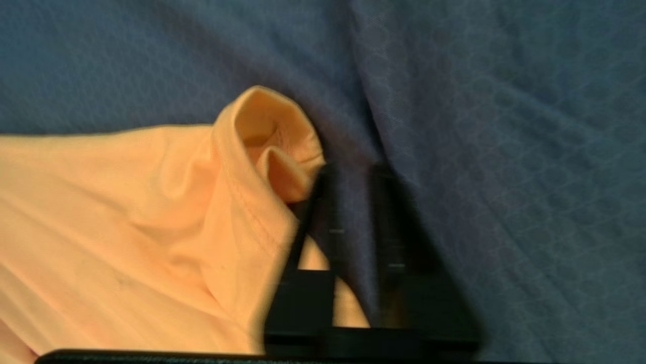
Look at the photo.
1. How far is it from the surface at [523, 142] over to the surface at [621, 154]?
Approximately 0.028 m.
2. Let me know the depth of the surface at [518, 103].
Approximately 0.110 m.
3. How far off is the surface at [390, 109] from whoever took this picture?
Approximately 0.119 m.
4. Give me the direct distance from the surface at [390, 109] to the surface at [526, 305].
Approximately 0.093 m.
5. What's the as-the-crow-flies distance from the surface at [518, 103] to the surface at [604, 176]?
Approximately 0.036 m.
